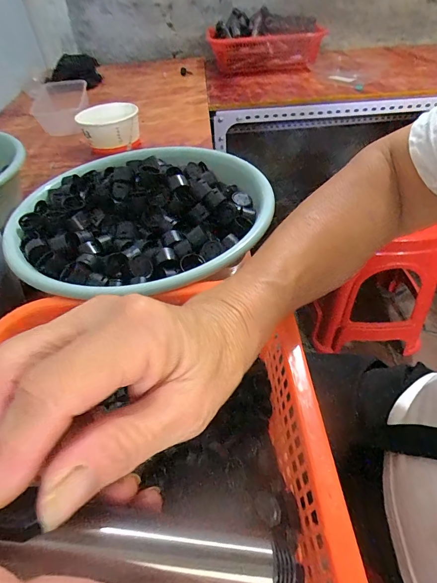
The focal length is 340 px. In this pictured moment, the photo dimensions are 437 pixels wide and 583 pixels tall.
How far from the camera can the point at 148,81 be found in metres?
1.106

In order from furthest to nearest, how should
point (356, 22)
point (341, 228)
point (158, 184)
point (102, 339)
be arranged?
point (356, 22) > point (158, 184) > point (341, 228) > point (102, 339)

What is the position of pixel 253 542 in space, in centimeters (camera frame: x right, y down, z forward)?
(1.4, 10.4, 14.2)

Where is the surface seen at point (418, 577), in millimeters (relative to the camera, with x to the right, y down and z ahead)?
(143, 205, 246)

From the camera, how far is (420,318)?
40.26 inches

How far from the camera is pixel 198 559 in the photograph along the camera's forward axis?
132 millimetres

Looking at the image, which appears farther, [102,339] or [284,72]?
[284,72]

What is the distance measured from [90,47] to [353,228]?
4.748ft

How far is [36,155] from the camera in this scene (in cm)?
77.9

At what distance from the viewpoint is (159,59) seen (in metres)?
1.248

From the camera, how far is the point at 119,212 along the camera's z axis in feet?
1.307

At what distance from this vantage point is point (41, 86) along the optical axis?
1.003m

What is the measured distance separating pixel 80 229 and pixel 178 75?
39.04 inches

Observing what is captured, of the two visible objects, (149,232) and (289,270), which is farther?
(149,232)

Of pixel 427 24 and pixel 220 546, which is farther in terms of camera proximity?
pixel 427 24

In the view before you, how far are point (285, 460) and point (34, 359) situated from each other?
0.592 feet

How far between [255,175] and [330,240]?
23.9 cm

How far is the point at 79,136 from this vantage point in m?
0.816

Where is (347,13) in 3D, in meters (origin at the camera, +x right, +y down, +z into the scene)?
(0.433, -0.932, 1.151)

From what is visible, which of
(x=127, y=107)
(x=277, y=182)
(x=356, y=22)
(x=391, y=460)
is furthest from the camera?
(x=277, y=182)

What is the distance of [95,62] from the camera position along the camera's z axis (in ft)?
4.092

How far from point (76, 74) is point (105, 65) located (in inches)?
7.48

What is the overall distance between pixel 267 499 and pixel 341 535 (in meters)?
0.055
